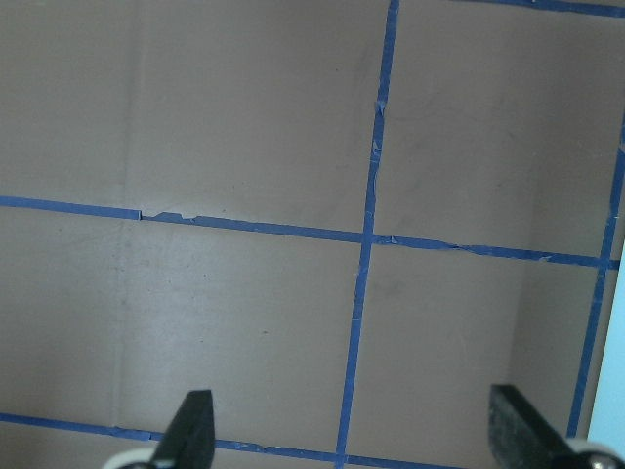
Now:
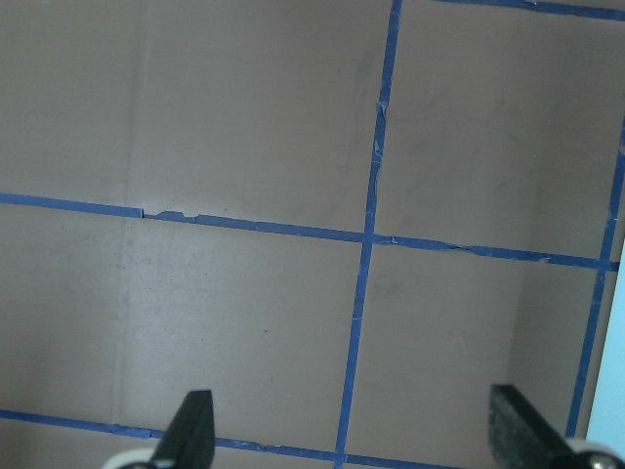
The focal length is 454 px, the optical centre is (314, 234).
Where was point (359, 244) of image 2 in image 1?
[359, 244]
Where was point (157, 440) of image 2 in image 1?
[157, 441]
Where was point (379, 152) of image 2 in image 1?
[377, 152]
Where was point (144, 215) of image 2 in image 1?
[142, 217]
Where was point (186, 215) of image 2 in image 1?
[184, 216]
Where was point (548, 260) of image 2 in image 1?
[548, 259]
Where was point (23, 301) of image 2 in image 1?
[22, 304]
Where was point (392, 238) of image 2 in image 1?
[391, 238]
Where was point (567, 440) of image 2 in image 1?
[568, 440]
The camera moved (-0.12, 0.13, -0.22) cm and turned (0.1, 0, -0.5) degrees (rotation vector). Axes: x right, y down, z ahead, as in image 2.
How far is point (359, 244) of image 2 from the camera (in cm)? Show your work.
Same point in image 1: (359, 244)
Lens distortion: small
With the camera's turn undone = (359, 244) rotated by (-0.1, 0, 0.5) degrees = (359, 245)
Parallax in y = 245 - 244 = 1 px, too small to triangulate
Estimated depth ≈ 46.3 cm
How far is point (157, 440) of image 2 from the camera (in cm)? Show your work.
Same point in image 1: (157, 441)
Lens distortion: small
With the camera's turn undone = (157, 441) rotated by (-0.1, 0, 0.5) degrees = (155, 441)
Parallax in x = 155 - 157 = -2 px, too small to triangulate
Estimated depth ≈ 49.6 cm
